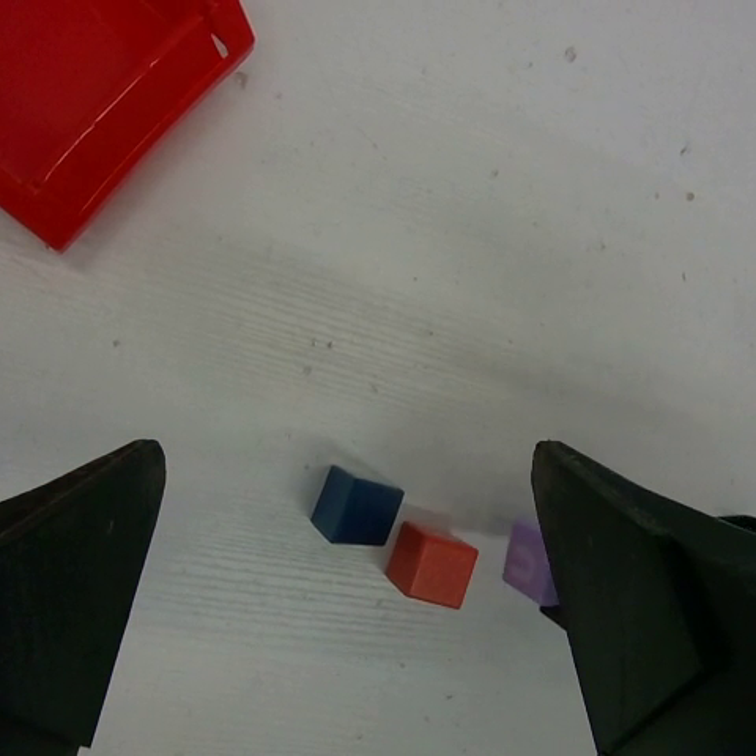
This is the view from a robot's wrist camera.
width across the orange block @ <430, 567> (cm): 3.9
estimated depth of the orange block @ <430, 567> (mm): 280
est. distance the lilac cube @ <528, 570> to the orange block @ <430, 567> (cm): 6.1
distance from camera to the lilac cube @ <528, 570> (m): 0.309
